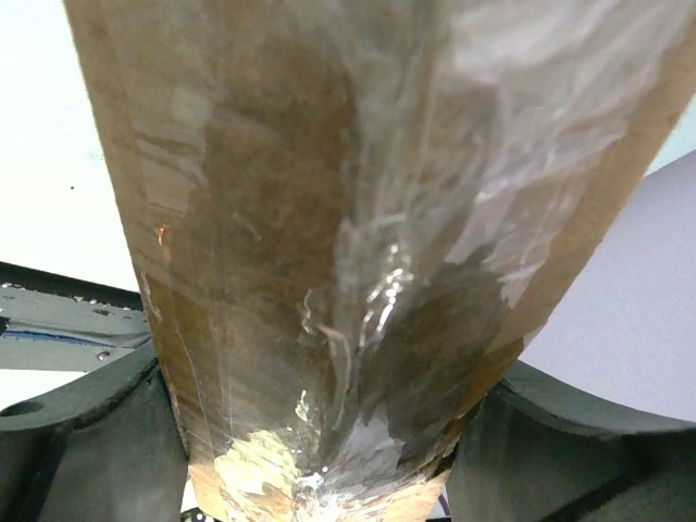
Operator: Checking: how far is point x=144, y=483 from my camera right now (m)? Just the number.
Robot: 0.09
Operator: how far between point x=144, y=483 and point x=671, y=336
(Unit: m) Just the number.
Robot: 0.71
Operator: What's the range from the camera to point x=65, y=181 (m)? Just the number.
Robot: 0.25
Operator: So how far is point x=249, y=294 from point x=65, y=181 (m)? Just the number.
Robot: 0.24
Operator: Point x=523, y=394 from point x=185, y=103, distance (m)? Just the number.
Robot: 0.07
